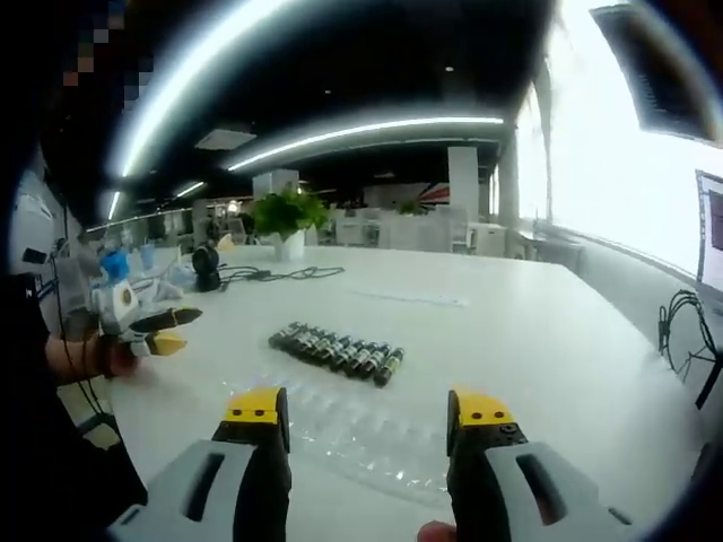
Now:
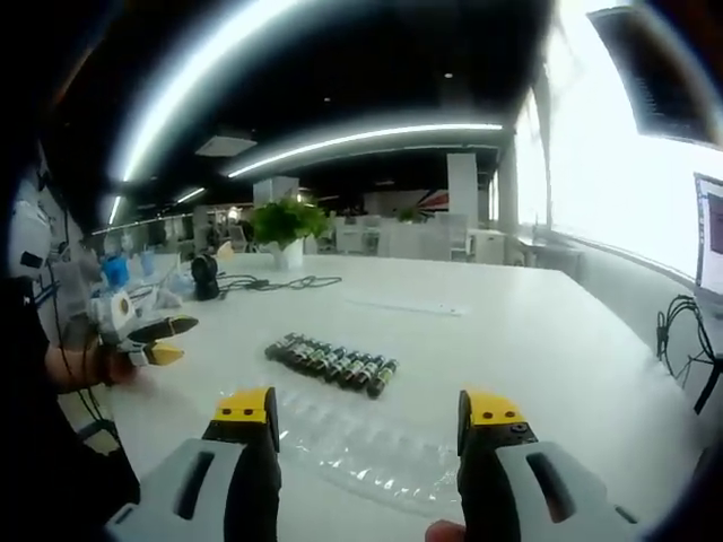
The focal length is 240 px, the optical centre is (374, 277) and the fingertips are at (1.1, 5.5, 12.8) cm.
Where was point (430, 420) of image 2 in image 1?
[437, 409]
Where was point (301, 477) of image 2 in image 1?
[307, 468]
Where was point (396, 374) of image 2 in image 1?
[403, 363]
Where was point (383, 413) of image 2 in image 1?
[390, 402]
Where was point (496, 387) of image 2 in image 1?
[490, 385]
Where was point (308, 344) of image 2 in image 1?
[313, 333]
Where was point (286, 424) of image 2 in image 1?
[292, 416]
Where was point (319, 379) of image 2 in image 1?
[324, 368]
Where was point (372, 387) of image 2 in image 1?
[379, 376]
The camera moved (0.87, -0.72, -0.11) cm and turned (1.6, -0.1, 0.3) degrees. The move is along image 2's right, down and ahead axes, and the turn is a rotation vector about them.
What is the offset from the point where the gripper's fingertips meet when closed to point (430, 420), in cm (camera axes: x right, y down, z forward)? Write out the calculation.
Match in image 1: (437, 409)
Lens distortion: too large to triangulate
Depth ~ 22.4 cm
Right of the camera ~ 6.2 cm
Down from the camera ~ 15.7 cm
From the fingertips = (right, down, depth) - fingertips = (6.2, 15.7, 22.4) - (1.1, 5.5, 12.8) = (5.1, 10.2, 9.6) cm
Between the fingers? no
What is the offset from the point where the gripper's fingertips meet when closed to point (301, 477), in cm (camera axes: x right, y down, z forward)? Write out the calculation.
Match in image 1: (307, 468)
Lens distortion: too large to triangulate
Depth ~ 15.2 cm
Right of the camera ~ -6.7 cm
Down from the camera ~ 18.1 cm
From the fingertips = (right, down, depth) - fingertips = (-6.7, 18.1, 15.2) - (1.1, 5.5, 12.8) = (-7.8, 12.6, 2.4) cm
Between the fingers? no
